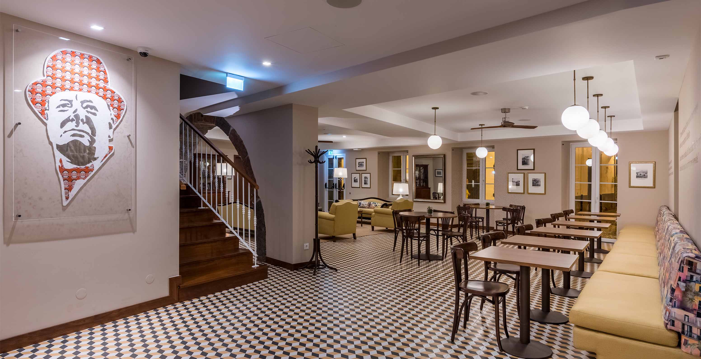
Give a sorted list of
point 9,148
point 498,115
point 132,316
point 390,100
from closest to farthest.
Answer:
point 9,148, point 132,316, point 390,100, point 498,115

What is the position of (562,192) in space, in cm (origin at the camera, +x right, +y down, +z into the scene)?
(524, 33, 899)

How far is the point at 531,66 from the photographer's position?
365 centimetres

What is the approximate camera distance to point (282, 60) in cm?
396

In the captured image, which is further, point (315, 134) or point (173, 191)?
point (315, 134)

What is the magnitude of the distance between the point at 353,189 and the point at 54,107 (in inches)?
403

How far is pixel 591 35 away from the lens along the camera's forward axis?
2.84m

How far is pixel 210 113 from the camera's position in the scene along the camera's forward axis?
6.46m

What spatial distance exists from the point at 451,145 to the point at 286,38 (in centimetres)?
813

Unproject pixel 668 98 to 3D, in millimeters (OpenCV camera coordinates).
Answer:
(4056, -1037, 4652)

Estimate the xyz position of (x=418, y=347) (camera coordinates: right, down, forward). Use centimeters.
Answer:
(56, 138, 300)

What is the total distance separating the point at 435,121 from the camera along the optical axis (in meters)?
8.39

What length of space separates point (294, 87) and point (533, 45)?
287 cm

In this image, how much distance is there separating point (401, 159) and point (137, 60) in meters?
9.36

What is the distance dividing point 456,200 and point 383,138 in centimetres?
293

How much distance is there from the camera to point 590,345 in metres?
2.61

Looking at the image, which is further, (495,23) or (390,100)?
(390,100)

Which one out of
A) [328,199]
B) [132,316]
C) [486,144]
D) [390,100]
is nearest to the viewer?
[132,316]

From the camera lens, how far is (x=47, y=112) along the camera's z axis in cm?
312

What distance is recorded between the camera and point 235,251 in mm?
5000

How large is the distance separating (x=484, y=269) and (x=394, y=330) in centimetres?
276

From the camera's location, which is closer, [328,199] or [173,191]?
[173,191]

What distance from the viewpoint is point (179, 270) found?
4.36 m
